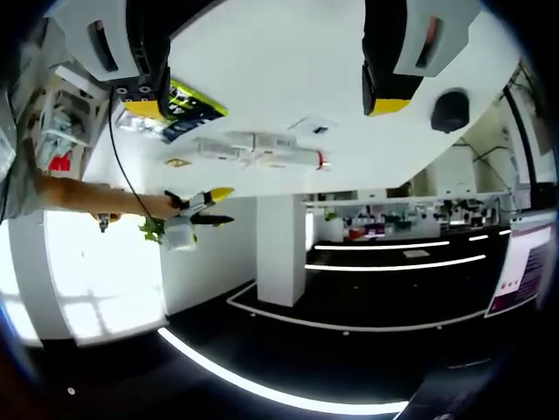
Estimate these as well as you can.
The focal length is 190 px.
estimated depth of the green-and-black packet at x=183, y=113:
21.0 centimetres.
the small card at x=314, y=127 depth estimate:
28.0 centimetres.
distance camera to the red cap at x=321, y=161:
40.1 centimetres.
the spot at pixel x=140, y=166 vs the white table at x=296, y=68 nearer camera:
The white table at x=296, y=68.
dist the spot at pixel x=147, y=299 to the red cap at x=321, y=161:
288.3 centimetres.
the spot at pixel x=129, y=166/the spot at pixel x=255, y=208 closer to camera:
The spot at pixel x=129, y=166.
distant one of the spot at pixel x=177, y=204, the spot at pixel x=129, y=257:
The spot at pixel x=129, y=257.
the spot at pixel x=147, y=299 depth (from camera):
195.0 centimetres.
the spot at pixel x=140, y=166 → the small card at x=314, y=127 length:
49.9 centimetres.
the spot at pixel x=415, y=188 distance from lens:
223.0 centimetres.
